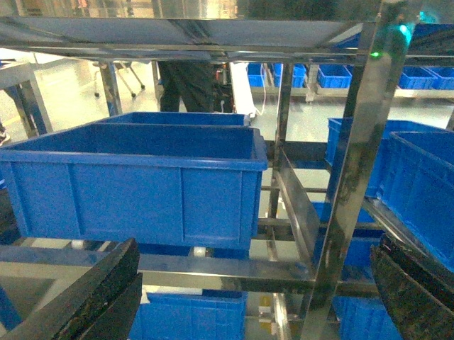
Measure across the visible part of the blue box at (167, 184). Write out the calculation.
True size ≈ 43.8 cm
Endpoints: (5, 177), (259, 188)
Apparent size = √((259 - 5)² + (188 - 177)²) = 254 px
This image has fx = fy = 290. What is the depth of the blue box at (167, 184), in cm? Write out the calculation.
Depth = focal length × true size / apparent size = 290 × 43.8 / 254 = 50.0 cm
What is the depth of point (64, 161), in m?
0.455
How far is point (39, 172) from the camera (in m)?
0.488
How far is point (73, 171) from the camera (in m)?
0.476
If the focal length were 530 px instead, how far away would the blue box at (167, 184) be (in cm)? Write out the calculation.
Depth = focal length × true size / apparent size = 530 × 43.8 / 254 = 91.4 cm
